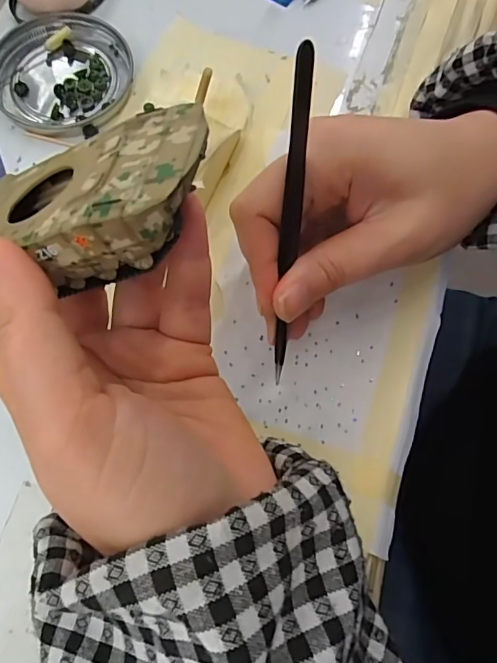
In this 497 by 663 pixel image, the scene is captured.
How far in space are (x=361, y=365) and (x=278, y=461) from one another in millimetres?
83

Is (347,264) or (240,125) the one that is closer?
(347,264)

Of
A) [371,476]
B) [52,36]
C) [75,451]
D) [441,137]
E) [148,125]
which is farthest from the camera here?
[52,36]

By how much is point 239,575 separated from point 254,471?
0.044 metres

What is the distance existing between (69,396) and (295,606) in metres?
0.075

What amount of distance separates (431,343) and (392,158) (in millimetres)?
100

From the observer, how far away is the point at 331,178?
0.589 ft

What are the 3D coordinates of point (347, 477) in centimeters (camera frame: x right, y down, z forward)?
(4.3, 6.4, 21.0)

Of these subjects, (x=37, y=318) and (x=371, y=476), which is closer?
(x=37, y=318)

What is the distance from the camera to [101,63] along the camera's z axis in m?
0.268

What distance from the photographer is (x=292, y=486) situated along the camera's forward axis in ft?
0.396

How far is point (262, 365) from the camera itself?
0.225 metres

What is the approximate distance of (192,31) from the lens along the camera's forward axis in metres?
0.284

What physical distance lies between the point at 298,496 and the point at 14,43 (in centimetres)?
29.8

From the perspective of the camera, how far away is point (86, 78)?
10.32 inches

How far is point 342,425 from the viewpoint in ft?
0.719

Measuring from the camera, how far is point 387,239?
0.617ft

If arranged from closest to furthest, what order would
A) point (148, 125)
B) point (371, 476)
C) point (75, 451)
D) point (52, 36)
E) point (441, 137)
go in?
point (75, 451), point (148, 125), point (441, 137), point (371, 476), point (52, 36)

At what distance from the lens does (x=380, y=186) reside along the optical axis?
186 millimetres

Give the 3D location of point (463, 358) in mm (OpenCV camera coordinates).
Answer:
(182, 24, 424)

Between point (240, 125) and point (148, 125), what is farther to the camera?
point (240, 125)

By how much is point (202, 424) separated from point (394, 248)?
0.101 m

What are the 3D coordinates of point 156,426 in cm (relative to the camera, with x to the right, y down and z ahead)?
(-2.3, 2.4, 11.4)
